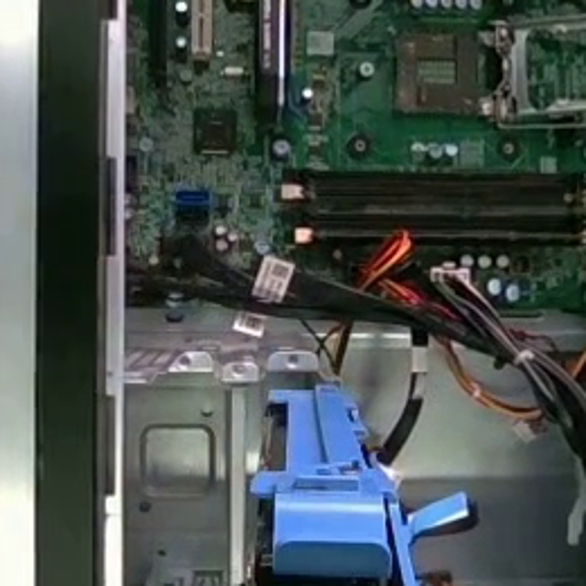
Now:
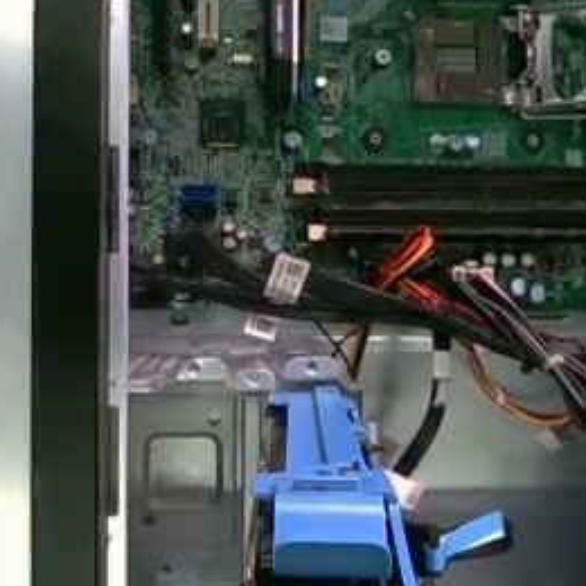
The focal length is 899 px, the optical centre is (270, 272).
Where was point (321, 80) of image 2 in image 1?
[307, 91]
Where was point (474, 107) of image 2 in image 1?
[453, 116]
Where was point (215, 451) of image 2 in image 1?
[208, 442]
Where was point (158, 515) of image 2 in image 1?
[154, 502]
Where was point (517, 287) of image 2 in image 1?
[493, 287]
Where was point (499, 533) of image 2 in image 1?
[463, 512]
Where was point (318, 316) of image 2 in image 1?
[304, 314]
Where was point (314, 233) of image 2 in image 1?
[301, 236]
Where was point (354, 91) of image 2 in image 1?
[340, 101]
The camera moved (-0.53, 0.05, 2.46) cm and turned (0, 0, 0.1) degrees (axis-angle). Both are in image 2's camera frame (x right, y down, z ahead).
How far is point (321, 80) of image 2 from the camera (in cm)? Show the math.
Same point in image 1: (307, 91)
Lens distortion: small
Corrected for the turn = (307, 91) rotated by (0, 0, -0.1) degrees = (307, 91)
Parallax in x = 307 - 321 = -14 px
Pixels from centre = 307 - 270 = 37 px
Depth = (focal length * move right - pixels from centre * move ahead) / parallax = (899 * (-0.53) - 37 * 2.46) / (-14) = (-476.47 - 91.02) / (-14) = -567.49 / (-14) = 40.5 cm
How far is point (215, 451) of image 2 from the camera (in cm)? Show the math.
Same point in image 1: (208, 442)
Lens distortion: small
Corrected for the turn = (208, 442) rotated by (0, 0, -0.1) degrees = (208, 442)
Parallax in y = 442 - 451 = -9 px, too small to triangulate
Estimated depth ~ 42.4 cm
